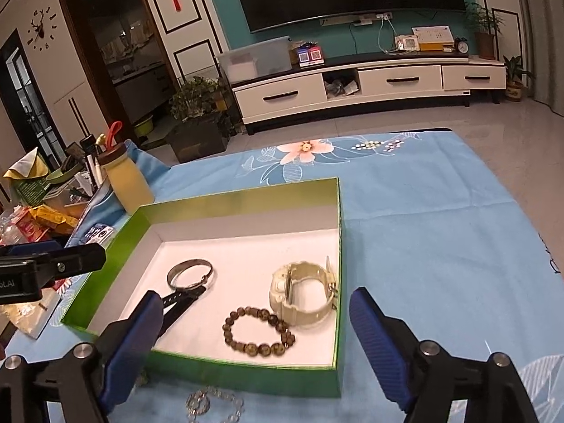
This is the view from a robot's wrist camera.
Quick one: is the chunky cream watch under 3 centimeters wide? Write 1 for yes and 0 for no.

0

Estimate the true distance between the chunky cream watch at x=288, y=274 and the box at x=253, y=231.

12 centimeters

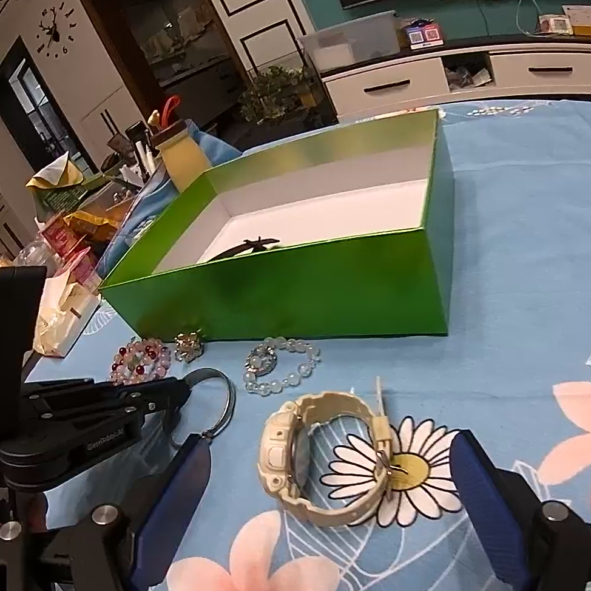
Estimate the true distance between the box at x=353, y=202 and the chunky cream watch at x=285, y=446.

27 centimeters

